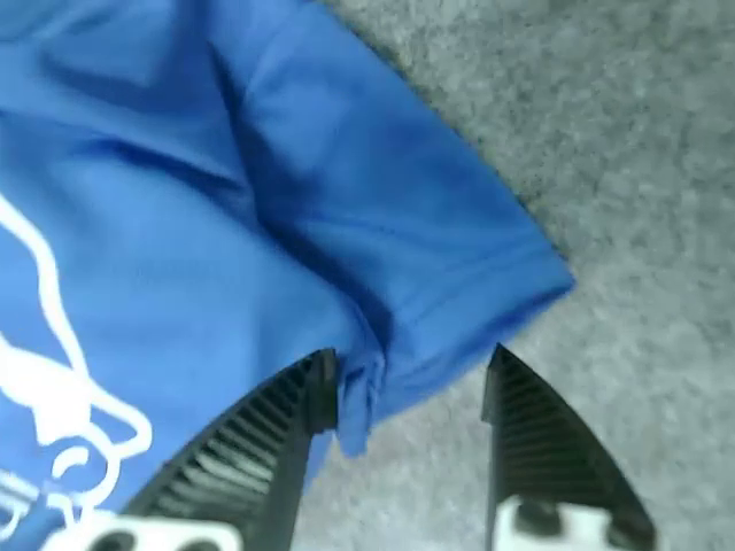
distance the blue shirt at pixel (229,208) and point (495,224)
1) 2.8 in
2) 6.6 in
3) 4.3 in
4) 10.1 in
1) 2.8 in
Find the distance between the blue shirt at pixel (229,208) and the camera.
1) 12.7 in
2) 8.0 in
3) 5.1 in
3) 5.1 in
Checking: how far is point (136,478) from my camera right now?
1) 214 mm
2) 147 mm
2) 147 mm
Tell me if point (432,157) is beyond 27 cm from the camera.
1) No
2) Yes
1) No
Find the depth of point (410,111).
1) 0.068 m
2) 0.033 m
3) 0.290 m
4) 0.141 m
4) 0.141 m
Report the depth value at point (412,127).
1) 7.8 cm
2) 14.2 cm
2) 14.2 cm
